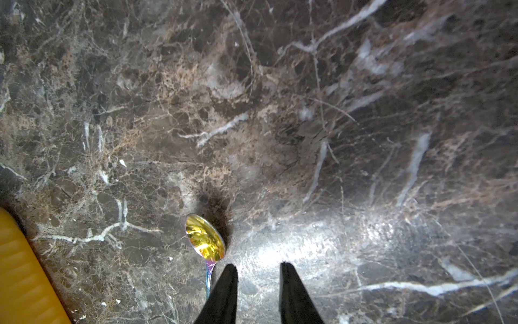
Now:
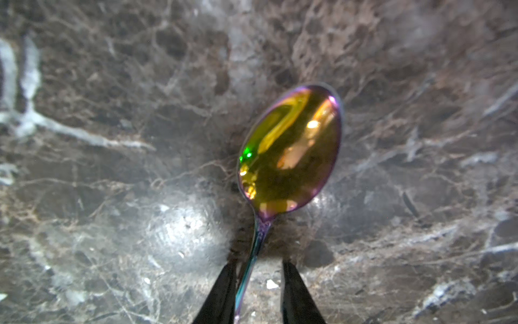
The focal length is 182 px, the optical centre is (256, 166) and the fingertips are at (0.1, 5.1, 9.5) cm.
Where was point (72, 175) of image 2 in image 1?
[138, 244]
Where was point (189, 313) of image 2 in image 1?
[192, 320]
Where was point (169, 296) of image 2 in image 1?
[181, 308]
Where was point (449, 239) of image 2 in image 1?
[326, 278]
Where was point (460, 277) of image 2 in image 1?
[355, 310]
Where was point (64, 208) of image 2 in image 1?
[137, 258]
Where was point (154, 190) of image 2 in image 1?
[166, 250]
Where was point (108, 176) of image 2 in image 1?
[149, 244]
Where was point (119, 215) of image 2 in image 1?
[155, 261]
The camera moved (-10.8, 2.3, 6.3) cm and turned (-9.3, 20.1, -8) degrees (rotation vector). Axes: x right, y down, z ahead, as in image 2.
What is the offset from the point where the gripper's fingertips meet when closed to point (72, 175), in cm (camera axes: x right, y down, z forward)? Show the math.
Match in image 1: (138, 244)
Lens distortion: small
Corrected for the turn = (138, 244) rotated by (9.3, -20.1, 8) degrees = (14, 206)
Disparity in x = 14 - 72 = -58 px
Pixels from centre = 14 - 256 = -242 px
Depth = (focal length · move right - pixels from centre · move ahead) / disparity = (182 · (-10.8) - (-242) · 6.3) / (-58) = (-1965.6 - (-1524.6)) / (-58) = -441 / (-58) = 7.6 cm
Right of the camera = (x - centre x) · depth / focal length = (72 - 256) · 7.6 / 182 = -7.7 cm
Down from the camera = (y - centre y) · depth / focal length = (175 - 166) · 7.6 / 182 = 0.4 cm
Offset = (right, down, depth) - fingertips = (-7.7, 0.4, 7.6) - (0.1, 5.1, 9.5) = (-7.8, -4.7, -1.9) cm
Between the fingers? no
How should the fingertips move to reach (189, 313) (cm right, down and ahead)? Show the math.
Match in image 1: (192, 320)
Lens distortion: small
Corrected for the turn = (192, 320) rotated by (9.3, -20.1, 8) degrees = (98, 287)
Disparity in x = 98 - 189 = -91 px
Pixels from centre = 98 - 256 = -158 px
Depth = (focal length · move right - pixels from centre · move ahead) / disparity = (182 · (-10.8) - (-158) · 6.3) / (-91) = (-1965.6 - (-995.4)) / (-91) = -970.2 / (-91) = 10.7 cm
Right of the camera ≈ -4.0 cm
Down from the camera ≈ 8.1 cm
Offset = (right, down, depth) - fingertips = (-4.0, 8.1, 10.7) - (0.1, 5.1, 9.5) = (-4.1, 3.0, 1.2) cm
Between the fingers? no
